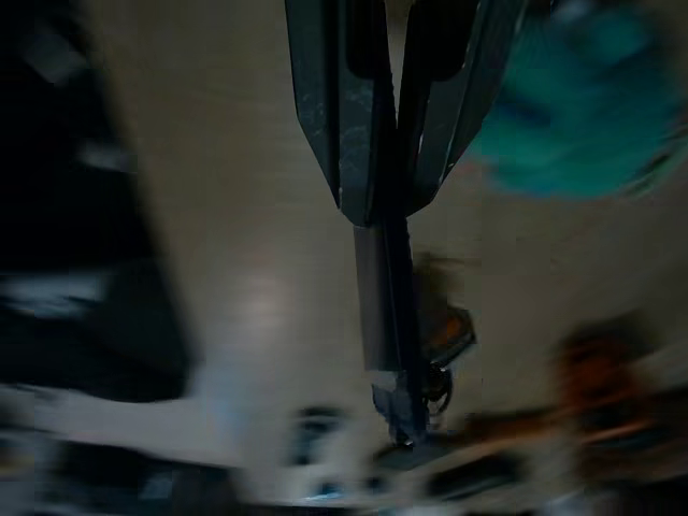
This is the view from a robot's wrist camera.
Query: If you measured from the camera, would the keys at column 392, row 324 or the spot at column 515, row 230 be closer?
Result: The keys at column 392, row 324.
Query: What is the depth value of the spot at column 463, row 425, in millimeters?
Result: 568 millimeters.
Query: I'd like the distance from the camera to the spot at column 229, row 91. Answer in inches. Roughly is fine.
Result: 8 inches.
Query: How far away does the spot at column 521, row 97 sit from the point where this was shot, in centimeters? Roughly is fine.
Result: 16 centimeters.
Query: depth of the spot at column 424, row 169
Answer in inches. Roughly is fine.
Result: 3 inches.
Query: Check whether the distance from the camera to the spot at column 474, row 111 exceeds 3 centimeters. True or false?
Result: True.
